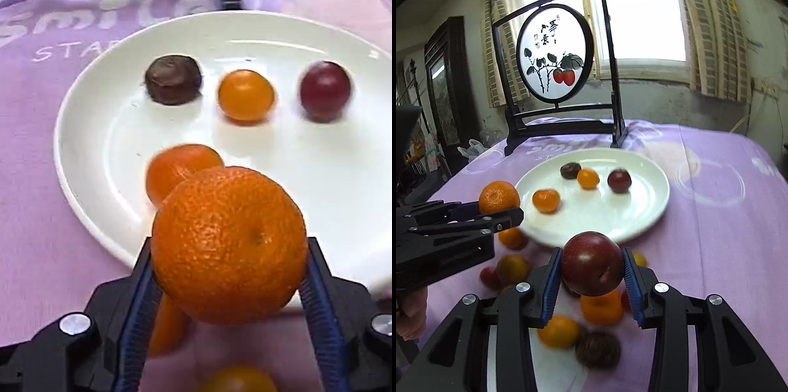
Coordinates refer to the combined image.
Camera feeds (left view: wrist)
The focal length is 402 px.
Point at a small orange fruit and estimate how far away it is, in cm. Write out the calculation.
Pixel: (246, 95)
Endpoints: (216, 98), (276, 98)
Size in the image = 276 − 216 = 60 px
Real size ≈ 3.9 cm
Depth = focal length × real size ÷ size in the image = 402 × 3.9 ÷ 60 = 26.1 cm
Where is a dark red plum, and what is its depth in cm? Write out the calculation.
Pixel: (325, 91)
Endpoints: (325, 60), (325, 123)
Size in the image = 123 − 60 = 63 px
Real size ≈ 4.3 cm
Depth = focal length × real size ÷ size in the image = 402 × 4.3 ÷ 63 = 27.4 cm
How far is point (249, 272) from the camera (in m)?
0.095
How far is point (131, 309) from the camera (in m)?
0.085
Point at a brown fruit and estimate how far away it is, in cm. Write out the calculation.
Pixel: (174, 78)
Endpoints: (144, 80), (202, 80)
Size in the image = 202 − 144 = 58 px
Real size ≈ 4.1 cm
Depth = focal length × real size ÷ size in the image = 402 × 4.1 ÷ 58 = 28.4 cm
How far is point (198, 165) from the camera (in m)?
0.201
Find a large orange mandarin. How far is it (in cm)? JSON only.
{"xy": [229, 246], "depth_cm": 9.6}
